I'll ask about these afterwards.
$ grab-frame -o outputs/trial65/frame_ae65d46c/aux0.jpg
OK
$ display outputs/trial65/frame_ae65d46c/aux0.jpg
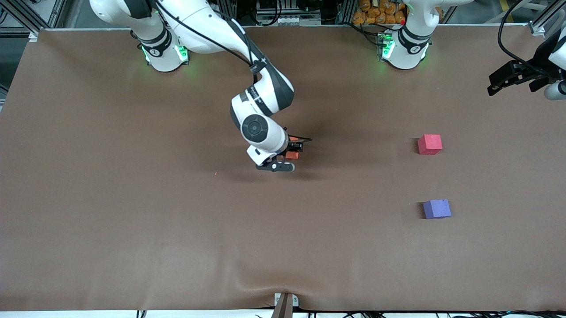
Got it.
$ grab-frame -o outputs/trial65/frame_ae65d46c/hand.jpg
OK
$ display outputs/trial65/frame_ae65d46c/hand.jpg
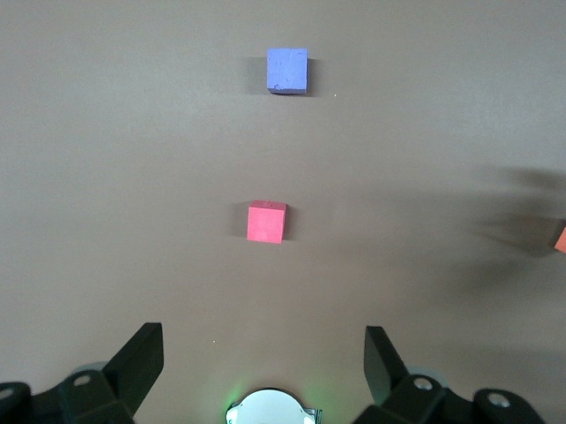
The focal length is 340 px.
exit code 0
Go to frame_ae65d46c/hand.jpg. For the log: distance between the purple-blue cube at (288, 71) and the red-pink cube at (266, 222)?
9.5 inches
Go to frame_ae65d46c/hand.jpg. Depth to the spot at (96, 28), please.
22.6 inches
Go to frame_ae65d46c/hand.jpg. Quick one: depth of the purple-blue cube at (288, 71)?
20.6 inches
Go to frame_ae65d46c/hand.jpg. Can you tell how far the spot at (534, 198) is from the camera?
23.8 inches
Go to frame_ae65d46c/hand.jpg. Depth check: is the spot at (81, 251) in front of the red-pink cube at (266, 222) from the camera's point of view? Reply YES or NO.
NO
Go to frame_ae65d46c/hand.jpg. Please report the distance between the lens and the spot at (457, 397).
4.2 inches
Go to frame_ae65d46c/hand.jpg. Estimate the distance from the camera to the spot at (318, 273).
25.9 inches
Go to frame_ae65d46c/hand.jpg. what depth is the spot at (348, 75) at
22.6 inches
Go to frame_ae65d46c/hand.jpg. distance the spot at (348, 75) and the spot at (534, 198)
15.6 inches
